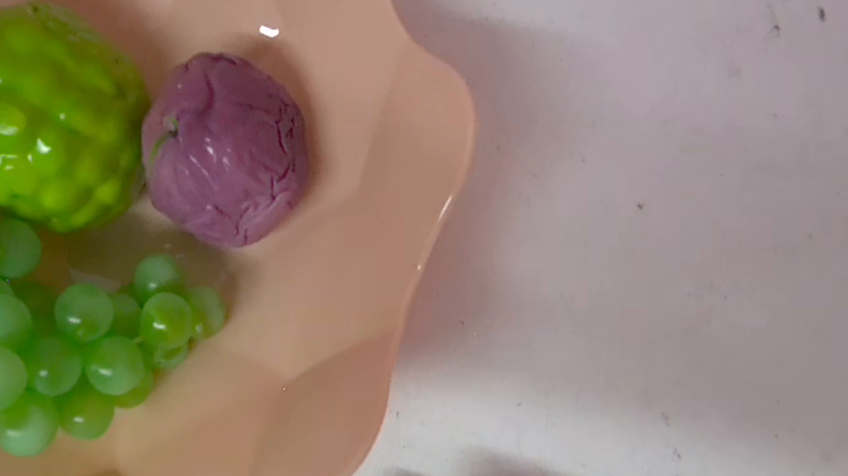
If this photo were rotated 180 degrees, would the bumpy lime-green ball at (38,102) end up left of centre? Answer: No.
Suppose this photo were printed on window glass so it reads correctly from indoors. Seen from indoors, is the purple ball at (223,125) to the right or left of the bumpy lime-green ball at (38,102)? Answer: Right.
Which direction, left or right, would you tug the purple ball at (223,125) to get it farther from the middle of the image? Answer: Left.
